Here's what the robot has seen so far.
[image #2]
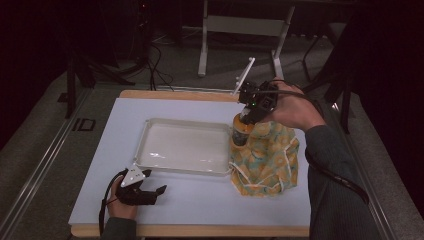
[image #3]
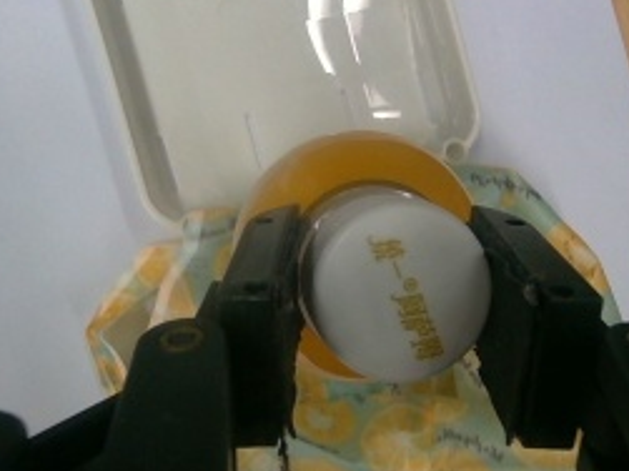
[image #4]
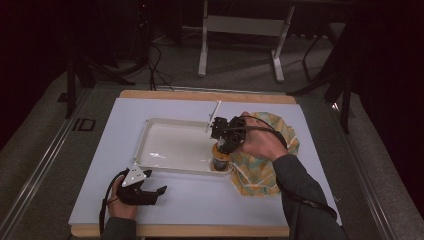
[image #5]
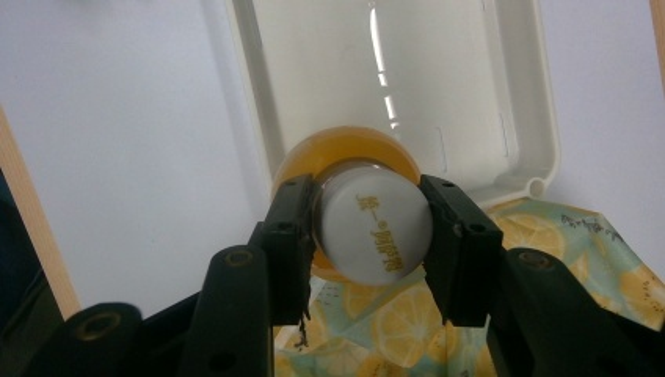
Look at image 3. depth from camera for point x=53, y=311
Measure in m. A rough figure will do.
0.33 m.
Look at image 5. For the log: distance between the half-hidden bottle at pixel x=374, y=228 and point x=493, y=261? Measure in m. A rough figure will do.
0.03 m.
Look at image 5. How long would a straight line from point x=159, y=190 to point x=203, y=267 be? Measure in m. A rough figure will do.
0.06 m.
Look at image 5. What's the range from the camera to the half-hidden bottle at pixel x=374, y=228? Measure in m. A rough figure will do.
0.09 m.
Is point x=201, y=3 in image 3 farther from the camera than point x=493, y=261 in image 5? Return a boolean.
True
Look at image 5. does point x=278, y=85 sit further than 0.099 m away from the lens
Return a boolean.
True
